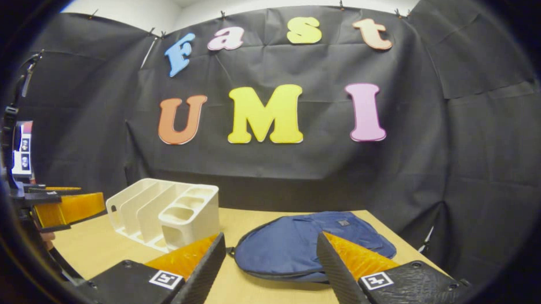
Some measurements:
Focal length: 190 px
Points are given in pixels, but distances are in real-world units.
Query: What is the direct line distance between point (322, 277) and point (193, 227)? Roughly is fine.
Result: 33 cm
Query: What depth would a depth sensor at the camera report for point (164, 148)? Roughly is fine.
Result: 90 cm
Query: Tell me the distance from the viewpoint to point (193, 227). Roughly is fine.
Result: 39 cm
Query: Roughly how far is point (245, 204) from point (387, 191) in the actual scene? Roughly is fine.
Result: 71 cm
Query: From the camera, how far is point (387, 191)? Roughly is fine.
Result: 76 cm
